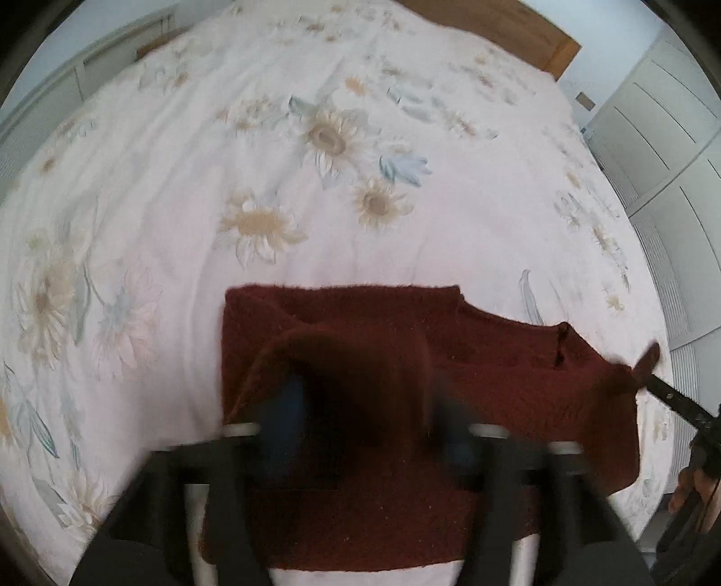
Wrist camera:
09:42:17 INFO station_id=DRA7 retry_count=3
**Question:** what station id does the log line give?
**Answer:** the station id in the log is DRA7.

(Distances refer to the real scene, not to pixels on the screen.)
**Question:** Next, the distance between the spot at pixel (183, 131) and the spot at pixel (185, 236).
**Answer:** 181 mm.

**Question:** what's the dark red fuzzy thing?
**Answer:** a knitted garment, looks like a sweater

**Question:** From the camera, how far is the floral bedspread seen at (315, 180)?
**Answer:** 258 mm.

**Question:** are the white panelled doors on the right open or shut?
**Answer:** shut

**Question:** Measure the straight-line distance from the spot at pixel (170, 269) to the spot at pixel (407, 202).
**Answer:** 236 mm.

**Question:** How long would a straight line from the floral bedspread seen at (315, 180) to the dark red knitted sweater seen at (473, 360) be?
**Answer:** 227 mm.

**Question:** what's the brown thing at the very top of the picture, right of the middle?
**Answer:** a wooden board at the end of the bed

